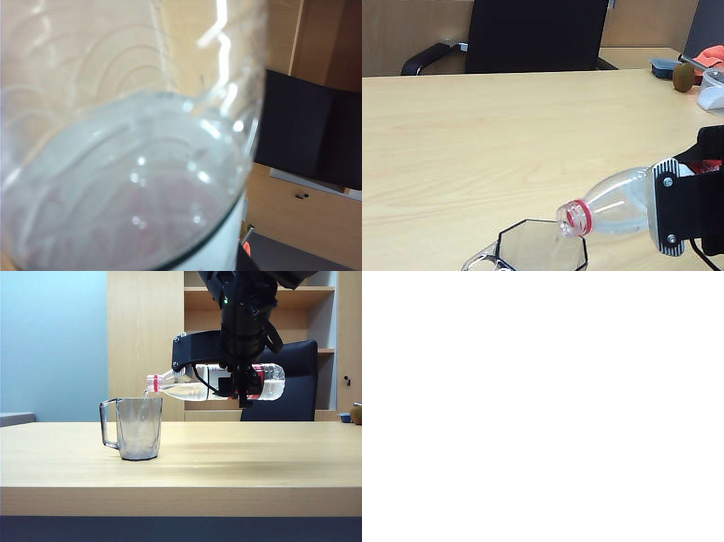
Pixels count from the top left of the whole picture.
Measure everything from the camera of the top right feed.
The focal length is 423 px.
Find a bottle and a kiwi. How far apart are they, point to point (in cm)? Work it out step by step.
Bottle: pixel (612, 206), depth ≈ 36.5 cm
Kiwi: pixel (688, 74), depth ≈ 106.4 cm
Offset across the image ≈ 38.3 cm
Depth offset = 106.4 − 36.5 = 69.9 cm
Total distance = √(offset across the image² + depth offset²) = √(38.3² + 69.9²) = 79.7 cm
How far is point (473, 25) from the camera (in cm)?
139.4
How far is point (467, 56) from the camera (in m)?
1.427
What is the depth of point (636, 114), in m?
0.916
